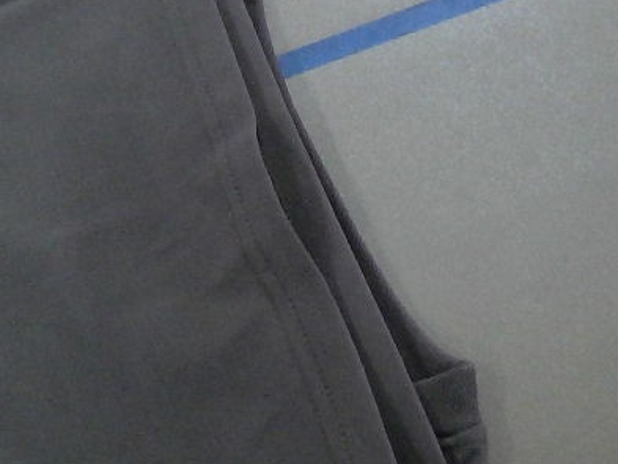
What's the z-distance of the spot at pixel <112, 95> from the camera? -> It's roughly 28.0cm from the lens.
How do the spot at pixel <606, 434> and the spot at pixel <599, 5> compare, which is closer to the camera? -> The spot at pixel <606, 434> is closer to the camera.
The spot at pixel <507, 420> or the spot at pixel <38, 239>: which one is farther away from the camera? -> I'd go with the spot at pixel <38, 239>.
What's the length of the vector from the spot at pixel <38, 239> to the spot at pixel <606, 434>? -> Around 20.1cm, point to point.
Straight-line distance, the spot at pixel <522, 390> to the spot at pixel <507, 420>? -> ~1.0cm
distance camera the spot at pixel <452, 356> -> The camera is 22.4cm from the spot at pixel <452, 356>.
